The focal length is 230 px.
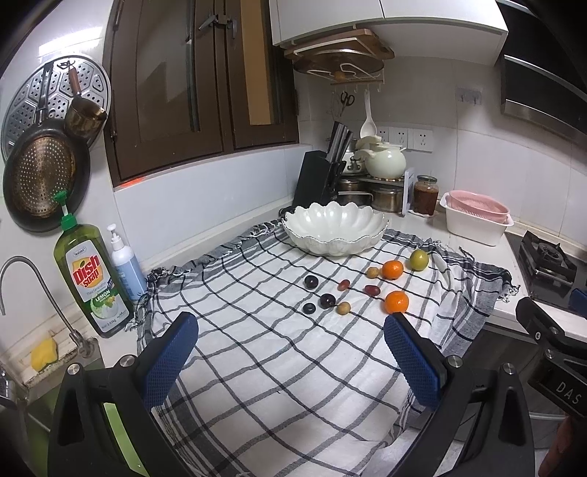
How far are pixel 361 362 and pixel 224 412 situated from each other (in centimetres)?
20.0

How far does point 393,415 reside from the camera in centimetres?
20.1

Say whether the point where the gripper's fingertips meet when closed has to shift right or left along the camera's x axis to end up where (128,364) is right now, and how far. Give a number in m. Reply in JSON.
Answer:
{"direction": "left", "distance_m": 0.059}

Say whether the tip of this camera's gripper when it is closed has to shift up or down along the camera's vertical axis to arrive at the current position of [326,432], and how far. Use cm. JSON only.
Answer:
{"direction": "down", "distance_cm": 17.8}

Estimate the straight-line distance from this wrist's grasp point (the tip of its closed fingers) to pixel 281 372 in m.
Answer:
0.204

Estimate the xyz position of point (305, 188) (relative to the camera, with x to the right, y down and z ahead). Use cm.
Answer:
(5.1, -21.0, 76.2)

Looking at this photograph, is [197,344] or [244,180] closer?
[197,344]

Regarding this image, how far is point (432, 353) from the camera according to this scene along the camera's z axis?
67mm

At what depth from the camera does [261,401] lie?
0.242 meters

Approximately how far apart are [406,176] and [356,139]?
0.248 metres

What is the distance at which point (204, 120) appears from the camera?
0.561m

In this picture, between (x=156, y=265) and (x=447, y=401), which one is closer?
(x=447, y=401)

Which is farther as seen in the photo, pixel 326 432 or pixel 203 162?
pixel 203 162

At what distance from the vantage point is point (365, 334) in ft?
1.075

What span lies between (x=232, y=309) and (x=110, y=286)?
251 mm

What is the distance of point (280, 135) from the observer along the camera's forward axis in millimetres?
821

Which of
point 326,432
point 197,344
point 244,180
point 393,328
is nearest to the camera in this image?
point 393,328

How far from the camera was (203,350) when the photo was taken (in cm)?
31.7

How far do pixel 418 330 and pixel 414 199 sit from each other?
628 millimetres

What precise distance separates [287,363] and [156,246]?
426mm

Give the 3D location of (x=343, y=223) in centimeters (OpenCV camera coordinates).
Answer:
(16.2, -8.1, 68.6)

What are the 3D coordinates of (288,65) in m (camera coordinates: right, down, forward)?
(-0.011, -0.792, 0.731)

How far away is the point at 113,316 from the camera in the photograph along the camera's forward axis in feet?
1.085

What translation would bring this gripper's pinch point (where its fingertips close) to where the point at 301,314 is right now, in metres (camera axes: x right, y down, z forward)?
(0.018, 0.078, 0.252)

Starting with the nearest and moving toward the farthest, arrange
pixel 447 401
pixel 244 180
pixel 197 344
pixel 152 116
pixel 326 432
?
pixel 447 401 < pixel 326 432 < pixel 197 344 < pixel 152 116 < pixel 244 180

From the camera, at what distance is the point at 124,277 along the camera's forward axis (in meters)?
0.380

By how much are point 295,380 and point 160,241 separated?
1.495 feet
